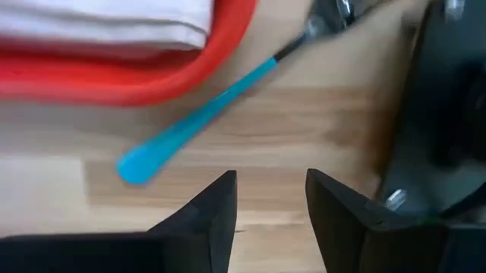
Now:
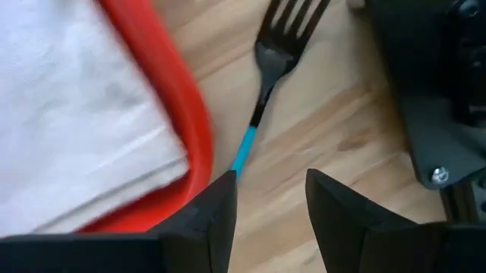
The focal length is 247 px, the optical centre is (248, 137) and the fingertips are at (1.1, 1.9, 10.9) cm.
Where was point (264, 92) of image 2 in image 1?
[300, 38]
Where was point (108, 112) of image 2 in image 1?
out of view
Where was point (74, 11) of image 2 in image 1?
out of view
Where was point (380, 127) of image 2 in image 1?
[369, 138]
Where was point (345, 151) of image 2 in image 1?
[328, 141]
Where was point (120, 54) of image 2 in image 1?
out of view
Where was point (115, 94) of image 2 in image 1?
out of view
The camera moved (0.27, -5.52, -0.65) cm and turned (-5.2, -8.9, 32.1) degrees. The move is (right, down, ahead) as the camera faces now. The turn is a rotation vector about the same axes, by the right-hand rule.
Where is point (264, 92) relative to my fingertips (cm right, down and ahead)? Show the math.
Same point in image 1: (300, 38)
Lens distortion: small
Without the rotation = (300, 38) rotated by (5.2, 8.9, -32.1) degrees = (270, -16)
Disparity in y = -16 - 92 = -108 px
Pixels from centre = -16 - 137 = -153 px
Depth = (focal length * move down - pixels from centre * move ahead) / disparity = (247 * (-5.52) - (-153) * (-0.65)) / (-108) = (-1363.44 - 99.45) / (-108) = -1462.89 / (-108) = 13.5 cm
Right of the camera = (x - centre x) * depth / focal length = (264 - 248) * 13.5 / 247 = 0.9 cm
Down from the camera = (y - centre y) * depth / focal length = (92 - 137) * 13.5 / 247 = -2.5 cm
From the fingertips = (right, down, depth) - fingertips = (0.9, -2.5, 13.5) - (1.1, 1.9, 10.9) = (-0.2, -4.4, 2.6) cm
Is that point where the fingertips would close? no
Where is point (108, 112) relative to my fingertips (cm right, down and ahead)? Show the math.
Same point in image 1: out of view, so can't triangulate
Estimated depth ~ 11.7 cm
Right of the camera = (x - centre x) * depth / focal length = (108 - 248) * 11.7 / 247 = -6.6 cm
Down from the camera = (y - centre y) * depth / focal length = (112 - 137) * 11.7 / 247 = -1.2 cm
From the fingertips = (right, down, depth) - fingertips = (-6.6, -1.2, 11.7) - (1.1, 1.9, 10.9) = (-7.7, -3.1, 0.8) cm
Is that point where the fingertips would close? no
